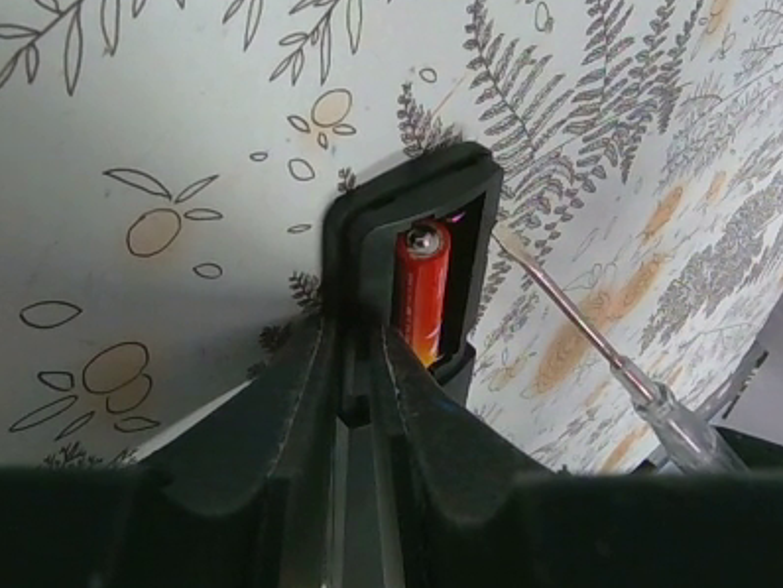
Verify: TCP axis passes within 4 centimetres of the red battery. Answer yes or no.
yes
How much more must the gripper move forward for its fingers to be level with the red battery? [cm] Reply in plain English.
Along the tool axis, the red battery sits beyond the tool tip by 1 centimetre.
